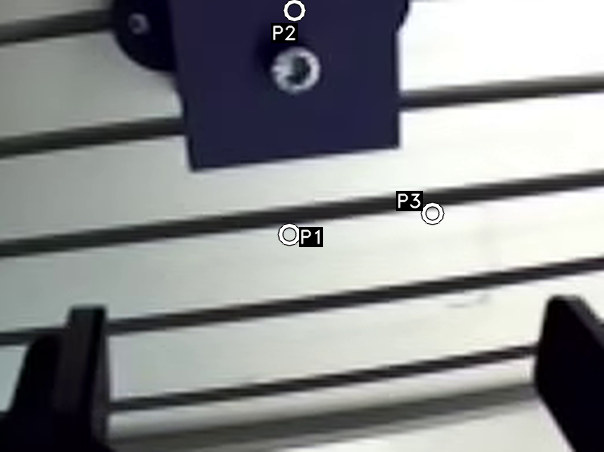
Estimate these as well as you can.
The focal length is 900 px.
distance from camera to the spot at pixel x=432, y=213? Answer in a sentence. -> The spot at pixel x=432, y=213 appears at a camera distance of 415 mm.
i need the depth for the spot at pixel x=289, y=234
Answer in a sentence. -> The spot at pixel x=289, y=234 sits 409 mm from the camera.
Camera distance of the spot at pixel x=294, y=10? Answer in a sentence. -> The camera is separated from the spot at pixel x=294, y=10 by 283 mm.
